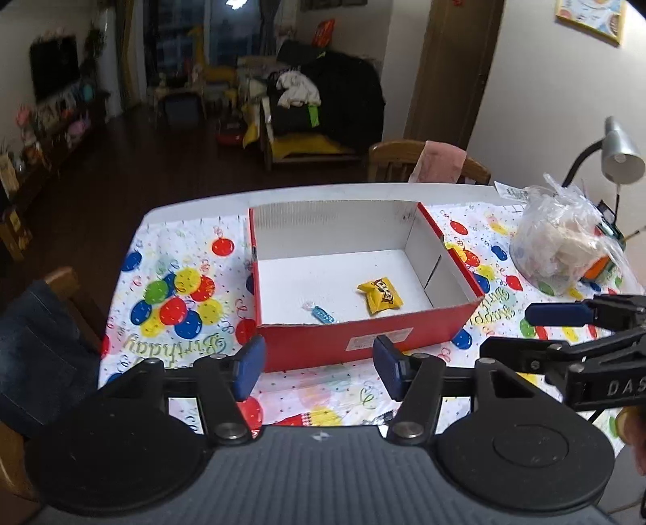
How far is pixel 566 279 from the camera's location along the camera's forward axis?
51.4 centimetres

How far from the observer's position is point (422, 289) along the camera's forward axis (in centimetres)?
49.0

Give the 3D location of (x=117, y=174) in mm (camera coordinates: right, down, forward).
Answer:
(-1725, -805, 2066)

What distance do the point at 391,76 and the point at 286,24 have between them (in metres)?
2.892

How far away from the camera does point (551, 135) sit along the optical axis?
80.0 cm

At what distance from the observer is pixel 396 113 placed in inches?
83.16

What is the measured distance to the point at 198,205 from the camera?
601 mm

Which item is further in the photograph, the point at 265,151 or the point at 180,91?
the point at 180,91

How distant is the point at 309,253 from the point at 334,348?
210mm

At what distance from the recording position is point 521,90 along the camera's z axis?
0.861m

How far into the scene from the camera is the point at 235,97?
3.198 meters

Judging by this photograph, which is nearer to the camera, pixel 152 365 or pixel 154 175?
pixel 152 365

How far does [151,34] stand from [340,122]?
3.773 meters

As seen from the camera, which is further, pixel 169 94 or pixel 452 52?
pixel 169 94

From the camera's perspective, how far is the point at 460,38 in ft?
5.561

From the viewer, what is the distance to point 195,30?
310.2cm

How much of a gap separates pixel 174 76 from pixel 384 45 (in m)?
2.284

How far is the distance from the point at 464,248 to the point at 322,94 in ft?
5.331

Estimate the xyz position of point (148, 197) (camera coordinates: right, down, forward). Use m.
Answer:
(-1.209, -0.504, 1.850)

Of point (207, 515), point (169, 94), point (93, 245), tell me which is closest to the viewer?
point (207, 515)

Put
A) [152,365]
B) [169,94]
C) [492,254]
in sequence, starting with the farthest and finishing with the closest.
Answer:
[169,94] > [492,254] > [152,365]

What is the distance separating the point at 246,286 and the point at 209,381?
0.387 m

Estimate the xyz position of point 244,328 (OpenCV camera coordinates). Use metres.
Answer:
(-0.105, 0.083, 0.407)
